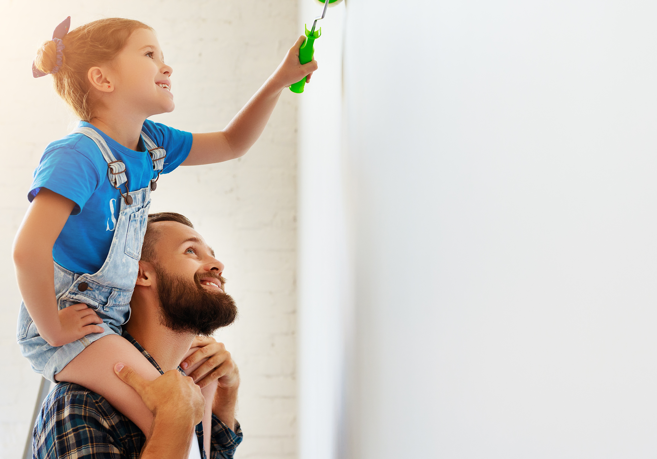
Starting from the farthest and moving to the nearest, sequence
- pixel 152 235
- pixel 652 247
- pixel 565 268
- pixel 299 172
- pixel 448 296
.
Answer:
1. pixel 299 172
2. pixel 152 235
3. pixel 448 296
4. pixel 565 268
5. pixel 652 247

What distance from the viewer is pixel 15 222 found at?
2851mm

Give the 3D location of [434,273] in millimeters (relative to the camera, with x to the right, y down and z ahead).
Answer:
(102, 42, 701)

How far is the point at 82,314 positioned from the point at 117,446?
24cm

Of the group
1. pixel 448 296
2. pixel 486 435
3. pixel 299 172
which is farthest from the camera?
pixel 299 172

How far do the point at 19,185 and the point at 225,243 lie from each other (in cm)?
85

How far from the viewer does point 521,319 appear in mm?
475

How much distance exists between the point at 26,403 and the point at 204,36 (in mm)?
1630

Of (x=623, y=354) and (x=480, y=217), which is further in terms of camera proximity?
(x=480, y=217)

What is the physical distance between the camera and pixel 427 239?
0.73m

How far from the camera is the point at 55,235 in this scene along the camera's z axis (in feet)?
3.87

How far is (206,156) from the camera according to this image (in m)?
1.63

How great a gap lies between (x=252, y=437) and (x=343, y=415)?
158cm

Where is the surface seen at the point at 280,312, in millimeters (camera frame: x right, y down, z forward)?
(-194, 334, 2938)

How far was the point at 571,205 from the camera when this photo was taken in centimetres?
40

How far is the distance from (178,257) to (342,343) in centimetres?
38

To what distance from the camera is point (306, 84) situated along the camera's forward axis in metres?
2.21

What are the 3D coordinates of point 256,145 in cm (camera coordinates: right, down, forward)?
(-29, -34, 294)

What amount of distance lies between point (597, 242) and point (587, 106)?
2.8 inches

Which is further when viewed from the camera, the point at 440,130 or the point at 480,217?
the point at 440,130

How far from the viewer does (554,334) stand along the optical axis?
42cm

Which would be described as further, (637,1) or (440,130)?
(440,130)

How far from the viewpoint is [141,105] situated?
1362 millimetres
